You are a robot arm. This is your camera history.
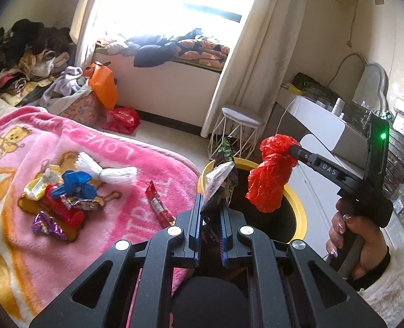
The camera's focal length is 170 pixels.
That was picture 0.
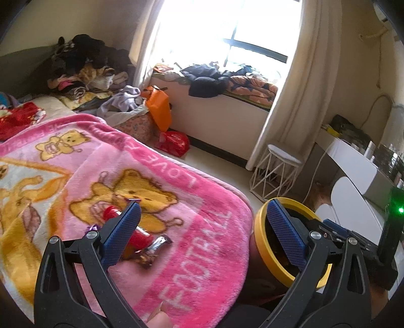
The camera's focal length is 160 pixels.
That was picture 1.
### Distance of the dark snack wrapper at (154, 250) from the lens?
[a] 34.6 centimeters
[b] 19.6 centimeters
b

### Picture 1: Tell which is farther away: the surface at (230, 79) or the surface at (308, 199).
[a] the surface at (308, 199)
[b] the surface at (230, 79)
b

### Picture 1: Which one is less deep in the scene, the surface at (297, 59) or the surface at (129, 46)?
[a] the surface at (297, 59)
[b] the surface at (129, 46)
a

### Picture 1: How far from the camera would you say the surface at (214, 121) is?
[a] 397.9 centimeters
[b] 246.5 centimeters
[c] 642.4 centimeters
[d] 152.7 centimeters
d

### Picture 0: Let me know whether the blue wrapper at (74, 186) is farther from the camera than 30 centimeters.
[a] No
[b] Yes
a

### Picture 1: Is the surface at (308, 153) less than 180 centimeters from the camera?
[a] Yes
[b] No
a

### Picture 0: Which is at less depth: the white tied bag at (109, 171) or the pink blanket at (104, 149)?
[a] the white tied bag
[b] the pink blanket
a

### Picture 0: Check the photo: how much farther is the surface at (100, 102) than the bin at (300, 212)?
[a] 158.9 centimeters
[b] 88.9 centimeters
b

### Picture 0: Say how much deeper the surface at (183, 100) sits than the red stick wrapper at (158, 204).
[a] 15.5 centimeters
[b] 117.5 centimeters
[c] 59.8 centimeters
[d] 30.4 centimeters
b

